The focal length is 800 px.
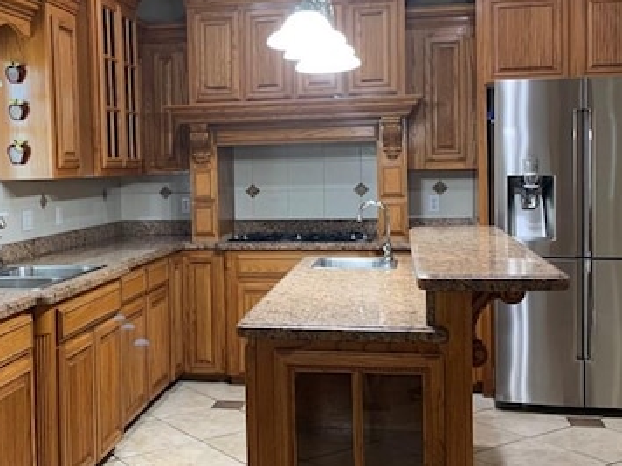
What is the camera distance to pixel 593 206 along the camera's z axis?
4.30 meters

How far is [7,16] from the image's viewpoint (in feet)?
11.2

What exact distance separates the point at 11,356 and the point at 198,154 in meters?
2.43

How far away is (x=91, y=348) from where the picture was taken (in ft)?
11.0

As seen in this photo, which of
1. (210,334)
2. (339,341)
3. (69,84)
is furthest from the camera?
(210,334)

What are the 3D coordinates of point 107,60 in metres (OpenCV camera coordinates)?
(-1.13, -0.96, 4.31)

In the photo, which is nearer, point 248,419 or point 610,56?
point 248,419

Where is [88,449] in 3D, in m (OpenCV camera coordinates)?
(-0.94, 0.92, 3.34)

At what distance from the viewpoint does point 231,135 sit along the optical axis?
16.3ft

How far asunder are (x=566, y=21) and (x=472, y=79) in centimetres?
62

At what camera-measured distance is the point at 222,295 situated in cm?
482

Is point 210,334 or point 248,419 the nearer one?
point 248,419

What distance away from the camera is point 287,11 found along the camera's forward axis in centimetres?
475

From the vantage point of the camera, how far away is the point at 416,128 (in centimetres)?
495

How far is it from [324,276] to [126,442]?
4.82ft

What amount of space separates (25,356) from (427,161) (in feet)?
9.49

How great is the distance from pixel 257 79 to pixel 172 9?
0.97m

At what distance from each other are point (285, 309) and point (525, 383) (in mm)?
2358

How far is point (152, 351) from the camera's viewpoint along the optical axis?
14.1 feet

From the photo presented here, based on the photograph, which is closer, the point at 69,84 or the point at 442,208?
the point at 69,84

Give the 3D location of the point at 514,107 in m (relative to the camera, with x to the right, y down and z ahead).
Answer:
(1.06, -0.66, 4.30)

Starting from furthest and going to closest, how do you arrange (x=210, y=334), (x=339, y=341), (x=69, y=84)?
1. (x=210, y=334)
2. (x=69, y=84)
3. (x=339, y=341)

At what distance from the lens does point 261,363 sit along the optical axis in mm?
2335
